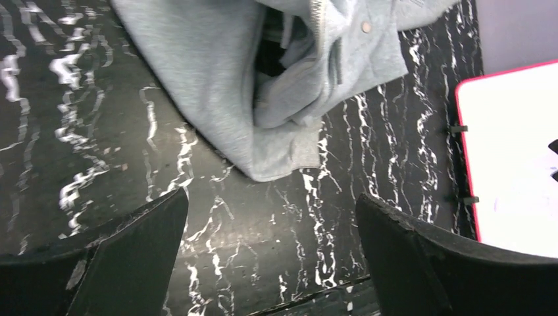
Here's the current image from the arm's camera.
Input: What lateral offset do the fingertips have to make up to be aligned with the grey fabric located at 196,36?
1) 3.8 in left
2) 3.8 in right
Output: 1) 3.8 in left
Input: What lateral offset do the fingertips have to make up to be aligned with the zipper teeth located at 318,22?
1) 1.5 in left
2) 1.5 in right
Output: 2) 1.5 in right
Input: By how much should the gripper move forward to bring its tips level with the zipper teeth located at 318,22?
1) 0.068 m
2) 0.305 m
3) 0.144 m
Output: 3) 0.144 m
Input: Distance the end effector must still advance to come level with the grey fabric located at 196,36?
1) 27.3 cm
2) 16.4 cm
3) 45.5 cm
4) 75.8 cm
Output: 1) 27.3 cm
